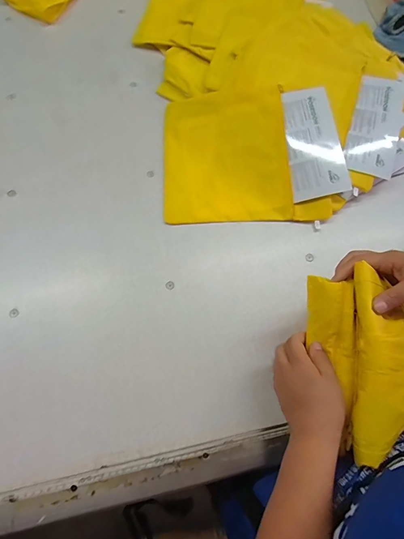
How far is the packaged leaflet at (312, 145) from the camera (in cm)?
55.4
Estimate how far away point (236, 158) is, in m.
0.55
